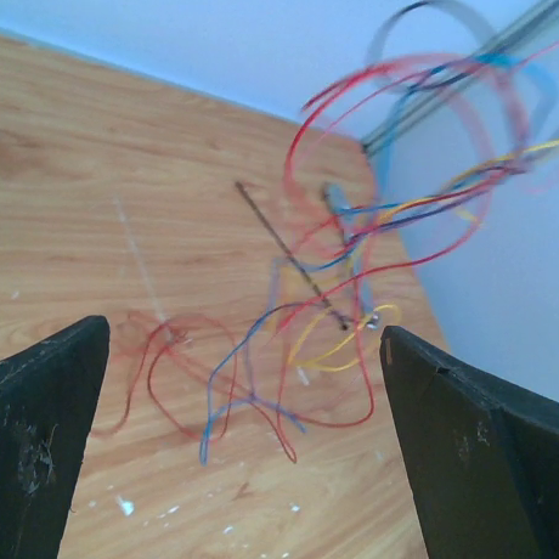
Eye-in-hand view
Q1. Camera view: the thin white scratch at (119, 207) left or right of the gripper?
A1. left

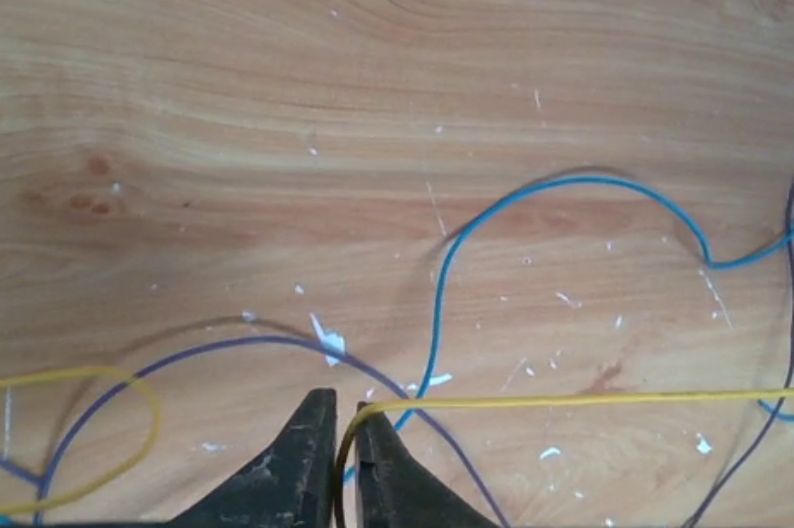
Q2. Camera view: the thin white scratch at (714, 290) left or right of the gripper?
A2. right

